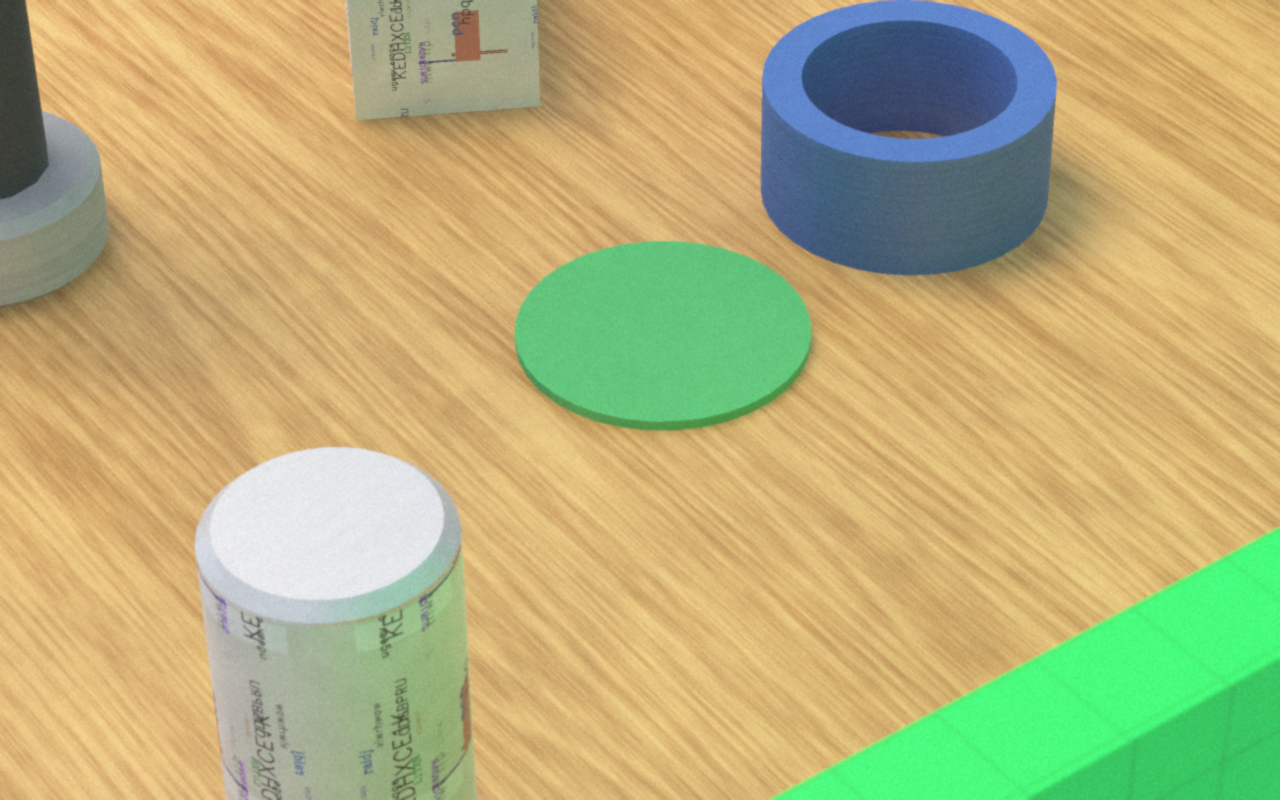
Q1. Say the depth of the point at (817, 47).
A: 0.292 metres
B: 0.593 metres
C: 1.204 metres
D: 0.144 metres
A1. C: 1.204 metres

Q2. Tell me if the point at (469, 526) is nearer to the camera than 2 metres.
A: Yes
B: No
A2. A: Yes

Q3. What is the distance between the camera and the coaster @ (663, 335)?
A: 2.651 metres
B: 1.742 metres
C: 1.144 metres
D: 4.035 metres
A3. C: 1.144 metres

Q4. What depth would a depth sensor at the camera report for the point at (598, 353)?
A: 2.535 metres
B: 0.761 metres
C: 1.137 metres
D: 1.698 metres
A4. C: 1.137 metres

